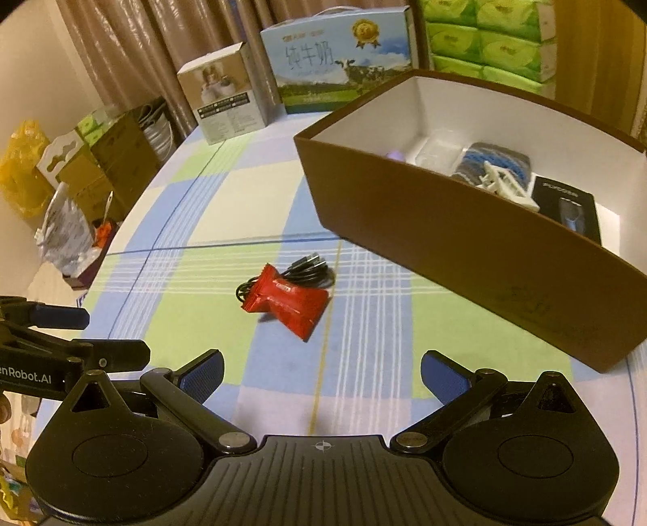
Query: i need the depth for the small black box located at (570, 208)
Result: 223 millimeters
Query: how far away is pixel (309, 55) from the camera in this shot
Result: 443 millimeters
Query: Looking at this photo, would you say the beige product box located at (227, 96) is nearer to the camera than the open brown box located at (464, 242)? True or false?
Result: false
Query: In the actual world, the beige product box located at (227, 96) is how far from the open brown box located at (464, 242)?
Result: 517 millimeters
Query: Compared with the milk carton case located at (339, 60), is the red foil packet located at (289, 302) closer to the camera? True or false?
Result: true
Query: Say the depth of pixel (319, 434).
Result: 211 millimeters
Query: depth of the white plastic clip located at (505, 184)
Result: 248 millimeters
